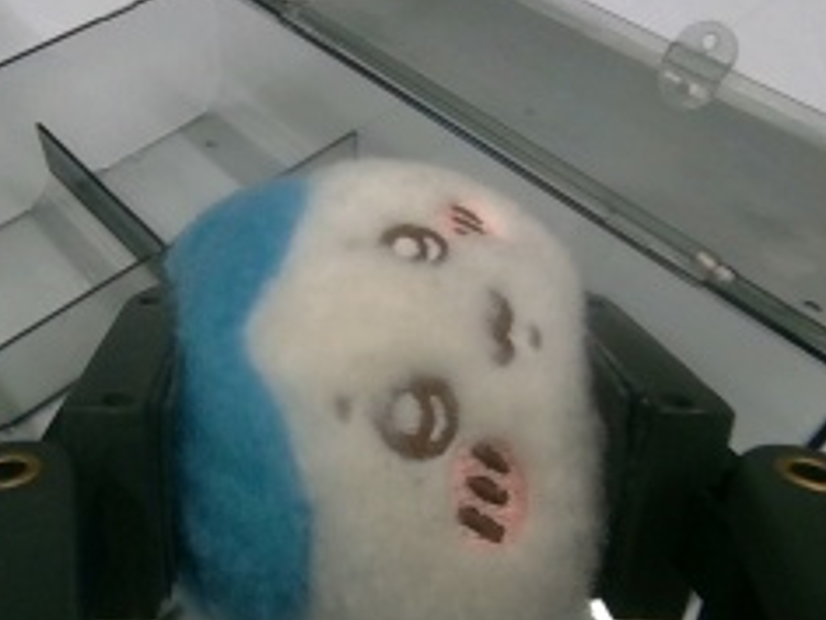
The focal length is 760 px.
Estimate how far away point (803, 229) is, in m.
0.203
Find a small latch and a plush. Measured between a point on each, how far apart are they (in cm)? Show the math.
Small latch: at (698, 61), depth: about 24.6 cm
Plush: at (390, 422), depth: about 7.6 cm
Gap across the image: about 15.3 cm
Depth gap = 24.6 - 7.6 = 17.0 cm
Distance = sqrt(gap across the image^2 + depth gap^2) = sqrt(15.3^2 + 17.0^2) = 22.9 cm
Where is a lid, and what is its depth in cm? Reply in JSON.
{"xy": [796, 215], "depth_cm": 20.6}
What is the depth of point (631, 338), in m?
0.089
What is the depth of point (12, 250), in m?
0.206
